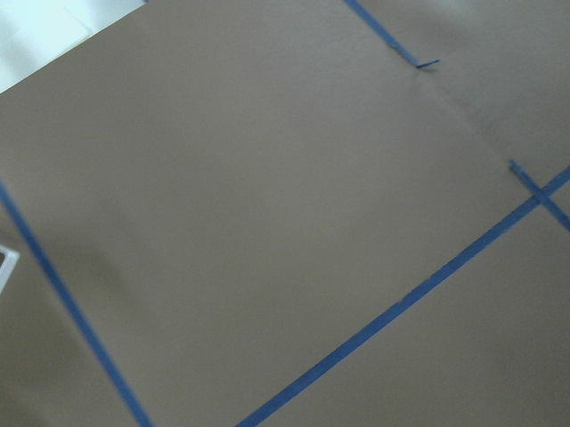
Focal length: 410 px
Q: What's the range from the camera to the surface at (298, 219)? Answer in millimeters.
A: 375 millimeters
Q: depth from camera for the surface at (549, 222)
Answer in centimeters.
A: 36.8 centimeters
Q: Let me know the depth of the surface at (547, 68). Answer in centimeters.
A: 40.8 centimeters
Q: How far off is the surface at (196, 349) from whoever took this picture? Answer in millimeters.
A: 351 millimeters
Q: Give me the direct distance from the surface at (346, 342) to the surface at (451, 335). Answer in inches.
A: 3.5 inches
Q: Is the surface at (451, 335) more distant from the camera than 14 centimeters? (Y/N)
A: Y
